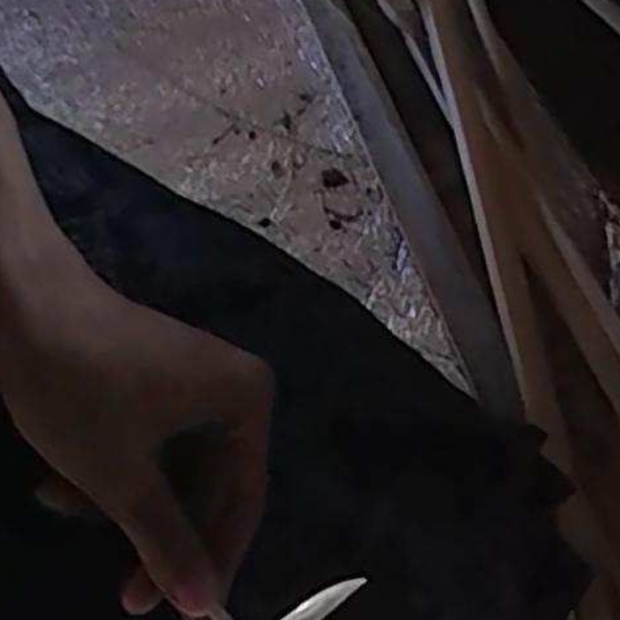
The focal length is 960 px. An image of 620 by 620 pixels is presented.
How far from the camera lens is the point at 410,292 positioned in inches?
20.32

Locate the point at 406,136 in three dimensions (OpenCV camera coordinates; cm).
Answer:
(5.6, -9.9, 54.1)

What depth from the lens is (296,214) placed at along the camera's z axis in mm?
547

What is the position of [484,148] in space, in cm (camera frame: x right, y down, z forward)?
(9.8, -9.0, 52.5)

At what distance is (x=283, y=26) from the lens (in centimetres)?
59.4

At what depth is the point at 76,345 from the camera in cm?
30.4

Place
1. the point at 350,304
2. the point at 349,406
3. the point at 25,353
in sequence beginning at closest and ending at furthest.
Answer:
1. the point at 25,353
2. the point at 349,406
3. the point at 350,304

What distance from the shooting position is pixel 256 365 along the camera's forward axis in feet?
1.093

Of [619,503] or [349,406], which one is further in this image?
[619,503]

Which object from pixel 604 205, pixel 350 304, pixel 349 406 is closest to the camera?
pixel 349 406

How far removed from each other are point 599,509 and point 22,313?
0.937ft

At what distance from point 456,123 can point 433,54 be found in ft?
0.167

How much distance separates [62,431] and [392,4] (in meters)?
0.378

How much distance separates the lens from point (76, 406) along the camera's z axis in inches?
11.86

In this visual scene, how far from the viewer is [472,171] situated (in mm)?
517

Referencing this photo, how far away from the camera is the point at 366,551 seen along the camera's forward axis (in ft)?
1.141

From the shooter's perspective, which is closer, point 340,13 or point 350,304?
point 350,304

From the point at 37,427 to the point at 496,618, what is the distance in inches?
6.60

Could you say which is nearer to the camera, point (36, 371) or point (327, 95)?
point (36, 371)

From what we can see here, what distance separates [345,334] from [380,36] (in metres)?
0.249

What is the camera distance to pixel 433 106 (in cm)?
54.0

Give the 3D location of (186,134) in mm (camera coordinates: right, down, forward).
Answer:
(-73, -104, 568)

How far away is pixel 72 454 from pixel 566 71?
502 mm
